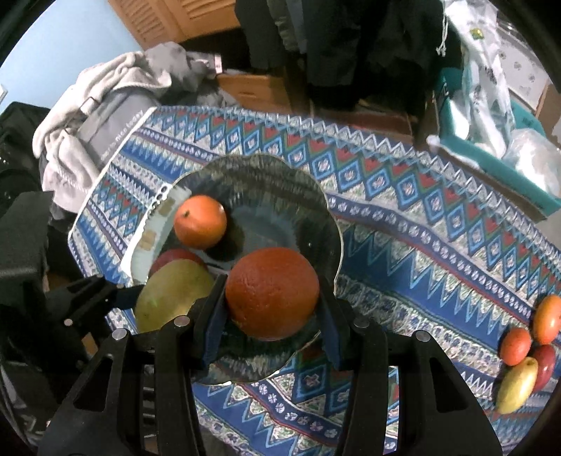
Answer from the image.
Does the small orange at (199, 222) or the green-yellow fruit at (168, 295) sit farther from the camera?
a) the small orange b) the green-yellow fruit
a)

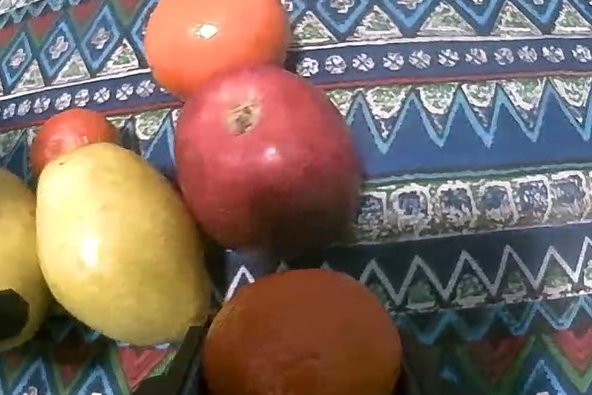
Does the orange at (301, 354) or the green-yellow fruit at (119, 240) sit farther from the camera?
a) the orange b) the green-yellow fruit
b)

